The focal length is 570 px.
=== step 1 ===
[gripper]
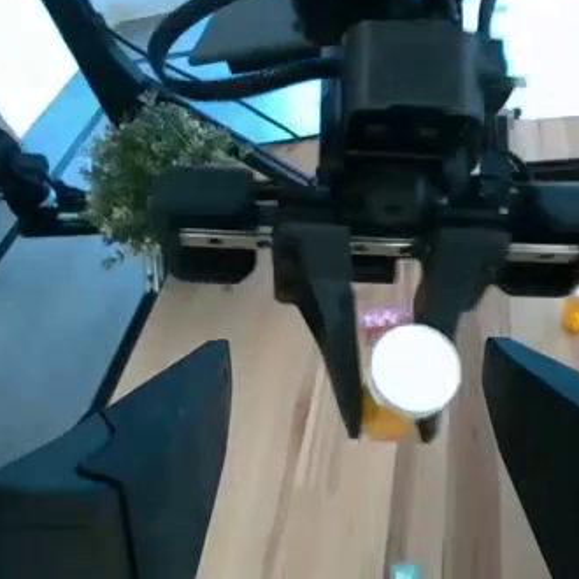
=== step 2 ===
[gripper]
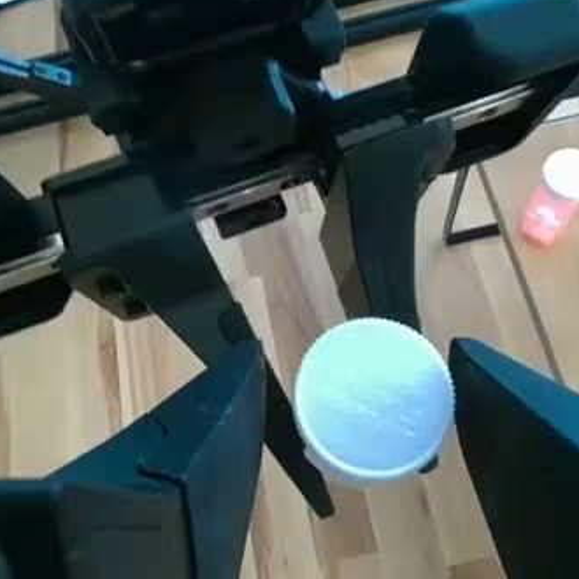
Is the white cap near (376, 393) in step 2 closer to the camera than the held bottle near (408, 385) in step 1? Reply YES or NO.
YES
